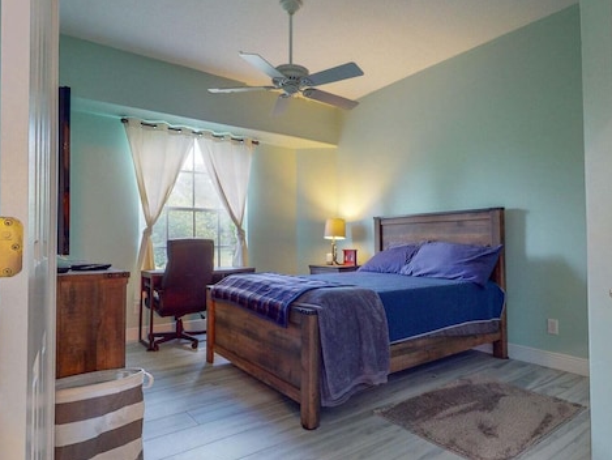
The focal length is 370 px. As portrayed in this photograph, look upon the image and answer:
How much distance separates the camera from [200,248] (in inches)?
147

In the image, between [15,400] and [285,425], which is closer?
[15,400]

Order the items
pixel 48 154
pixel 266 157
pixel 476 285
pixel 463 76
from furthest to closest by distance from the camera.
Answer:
pixel 266 157 → pixel 463 76 → pixel 476 285 → pixel 48 154

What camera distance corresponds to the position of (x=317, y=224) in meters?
5.35

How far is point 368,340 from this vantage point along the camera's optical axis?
7.39ft

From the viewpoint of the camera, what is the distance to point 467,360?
326cm

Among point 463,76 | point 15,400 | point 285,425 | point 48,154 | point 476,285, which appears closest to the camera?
point 15,400

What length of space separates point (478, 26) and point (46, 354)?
3.77m

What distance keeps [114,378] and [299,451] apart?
38.9 inches

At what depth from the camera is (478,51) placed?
3582 mm

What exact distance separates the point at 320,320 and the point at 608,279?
4.40 feet

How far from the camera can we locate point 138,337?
4020 mm

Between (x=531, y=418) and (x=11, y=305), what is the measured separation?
2.57 meters

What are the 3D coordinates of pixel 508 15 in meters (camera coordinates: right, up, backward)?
(1.69, 1.79, -3.03)

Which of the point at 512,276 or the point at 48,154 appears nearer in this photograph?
the point at 48,154

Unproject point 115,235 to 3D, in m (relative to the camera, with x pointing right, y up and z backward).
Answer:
(-2.03, -0.06, -4.06)

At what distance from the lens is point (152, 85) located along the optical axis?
3867 millimetres

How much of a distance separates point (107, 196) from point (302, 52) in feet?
8.25

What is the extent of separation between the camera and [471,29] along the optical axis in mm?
3253

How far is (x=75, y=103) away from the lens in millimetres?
3662

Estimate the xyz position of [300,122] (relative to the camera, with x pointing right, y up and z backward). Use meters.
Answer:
(-0.06, 1.41, -4.87)

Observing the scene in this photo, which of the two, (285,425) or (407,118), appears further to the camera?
(407,118)

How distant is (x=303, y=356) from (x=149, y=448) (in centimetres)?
89
